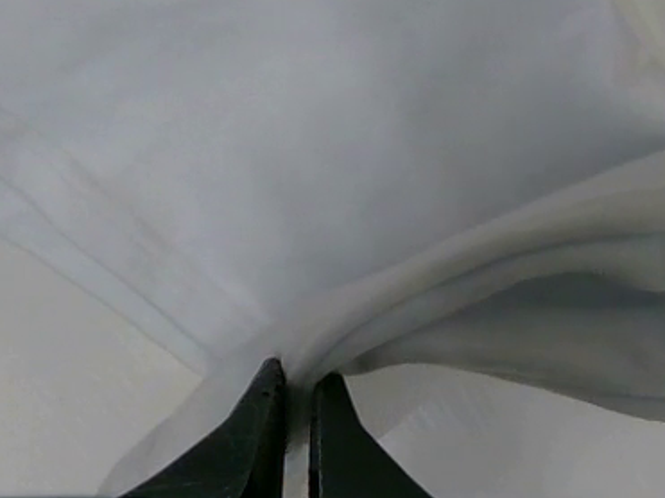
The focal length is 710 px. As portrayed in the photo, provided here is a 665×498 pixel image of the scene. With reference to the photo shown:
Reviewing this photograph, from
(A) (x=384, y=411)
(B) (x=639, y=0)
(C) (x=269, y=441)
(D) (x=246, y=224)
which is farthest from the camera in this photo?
(A) (x=384, y=411)

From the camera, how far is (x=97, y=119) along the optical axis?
0.734ft

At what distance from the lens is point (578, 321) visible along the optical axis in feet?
0.638

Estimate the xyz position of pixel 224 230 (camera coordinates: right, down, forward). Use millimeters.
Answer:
(-36, -6, 237)

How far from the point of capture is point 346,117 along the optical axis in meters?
0.220

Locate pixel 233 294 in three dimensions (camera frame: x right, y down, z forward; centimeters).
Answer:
(-3.5, 1.6, 24.7)

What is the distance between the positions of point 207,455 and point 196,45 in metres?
0.152

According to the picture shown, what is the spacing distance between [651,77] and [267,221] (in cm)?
12.6

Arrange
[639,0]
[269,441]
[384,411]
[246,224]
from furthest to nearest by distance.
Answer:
1. [384,411]
2. [246,224]
3. [639,0]
4. [269,441]

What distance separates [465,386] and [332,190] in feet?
0.313

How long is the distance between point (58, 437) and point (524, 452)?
0.193 metres

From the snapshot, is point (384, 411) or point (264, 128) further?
point (384, 411)

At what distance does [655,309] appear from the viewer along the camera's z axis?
0.199 metres

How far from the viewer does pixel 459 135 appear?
0.221 m

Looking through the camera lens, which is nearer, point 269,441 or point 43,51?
point 269,441

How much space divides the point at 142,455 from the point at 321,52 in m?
0.182

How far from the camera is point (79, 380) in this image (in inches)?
10.90

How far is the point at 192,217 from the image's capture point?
236 millimetres

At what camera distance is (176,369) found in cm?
27.2

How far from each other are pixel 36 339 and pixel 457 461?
17.4 centimetres

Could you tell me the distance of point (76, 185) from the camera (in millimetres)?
235

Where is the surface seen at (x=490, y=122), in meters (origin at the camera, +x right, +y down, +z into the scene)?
(0.049, -0.039, 0.219)

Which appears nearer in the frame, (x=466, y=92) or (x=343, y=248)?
(x=466, y=92)
